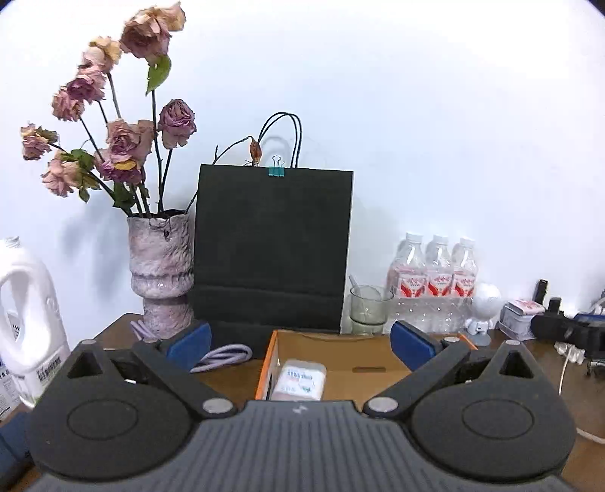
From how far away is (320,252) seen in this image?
0.441m

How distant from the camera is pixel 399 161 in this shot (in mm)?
509

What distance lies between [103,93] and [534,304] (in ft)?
3.218

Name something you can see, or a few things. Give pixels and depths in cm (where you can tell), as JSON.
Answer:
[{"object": "glass", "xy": [369, 307]}, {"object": "cardboard box", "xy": [378, 363], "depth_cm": 44.2}, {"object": "black paper bag", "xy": [272, 250], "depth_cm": 44.4}, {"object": "cotton-bud box", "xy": [301, 379], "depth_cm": 35.6}]

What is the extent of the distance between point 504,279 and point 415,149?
15.02 inches

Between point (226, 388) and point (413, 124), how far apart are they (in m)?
0.580

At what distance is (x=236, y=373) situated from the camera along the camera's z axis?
0.417 meters

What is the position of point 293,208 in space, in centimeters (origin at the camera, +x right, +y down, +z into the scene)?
(-1.2, -7.0, 43.5)

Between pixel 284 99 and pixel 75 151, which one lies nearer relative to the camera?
pixel 75 151

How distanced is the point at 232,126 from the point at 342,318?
0.448 m

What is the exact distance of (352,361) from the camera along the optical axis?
1.443 ft

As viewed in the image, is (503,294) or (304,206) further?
(503,294)

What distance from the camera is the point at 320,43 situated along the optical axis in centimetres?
45.8

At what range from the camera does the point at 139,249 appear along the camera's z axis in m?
0.434

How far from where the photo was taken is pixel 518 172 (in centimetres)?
49.7

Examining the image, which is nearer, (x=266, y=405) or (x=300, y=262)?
(x=266, y=405)

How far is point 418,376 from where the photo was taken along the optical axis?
0.070 m

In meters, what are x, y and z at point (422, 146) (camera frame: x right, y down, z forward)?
(0.241, -0.215, 0.500)
